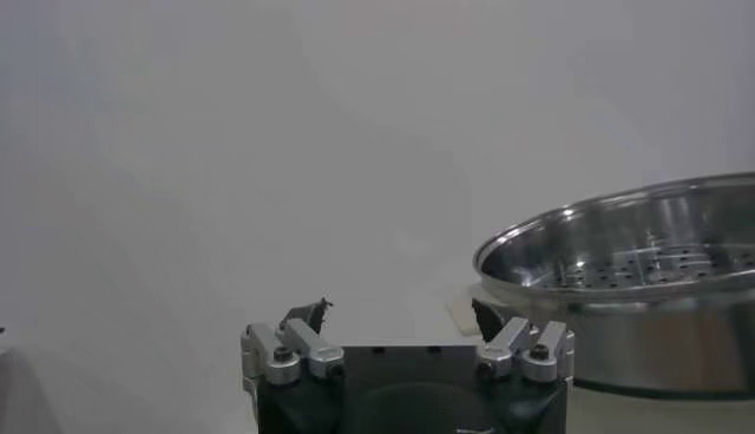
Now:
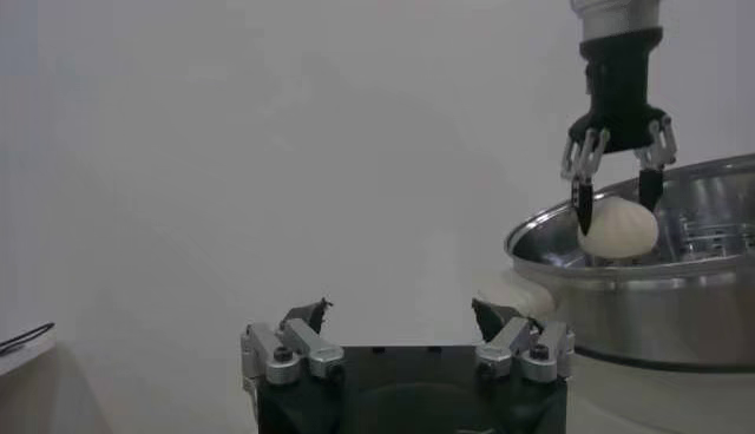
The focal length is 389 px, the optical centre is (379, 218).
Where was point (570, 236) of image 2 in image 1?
[539, 253]
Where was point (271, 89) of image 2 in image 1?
[248, 91]
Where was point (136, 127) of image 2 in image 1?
[105, 125]
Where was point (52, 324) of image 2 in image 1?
[4, 330]
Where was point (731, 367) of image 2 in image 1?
[689, 393]
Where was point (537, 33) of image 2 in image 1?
[517, 46]
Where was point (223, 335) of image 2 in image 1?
[191, 342]
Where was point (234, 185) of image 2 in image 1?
[206, 188]
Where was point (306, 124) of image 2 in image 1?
[283, 128]
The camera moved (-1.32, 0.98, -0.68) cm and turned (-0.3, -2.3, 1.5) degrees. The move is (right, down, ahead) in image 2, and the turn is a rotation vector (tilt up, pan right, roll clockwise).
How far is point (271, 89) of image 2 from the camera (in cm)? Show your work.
Match in image 1: (248, 91)
Lens distortion: small
With the camera's turn undone = (248, 91) rotated by (0.3, 2.3, -1.5) degrees = (262, 94)
Parallax in x = 262 − 271 = -9 px, too small to triangulate
Estimated depth ≈ 60.3 cm
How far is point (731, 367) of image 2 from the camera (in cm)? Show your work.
Match in image 1: (689, 393)
Lens distortion: small
With the camera's turn undone = (689, 393) rotated by (0.3, 2.3, -1.5) degrees = (719, 388)
Parallax in y = 388 − 367 = 21 px
Pixels from centre = 388 − 218 = 170 px
Depth = (focal length × move down − pixels from centre × move ahead) ÷ parallax = (389 × 0.98 − 170 × (-0.68)) ÷ 21 = (381.22 − (-115.6)) ÷ 21 = 496.82 ÷ 21 = 23.7 cm
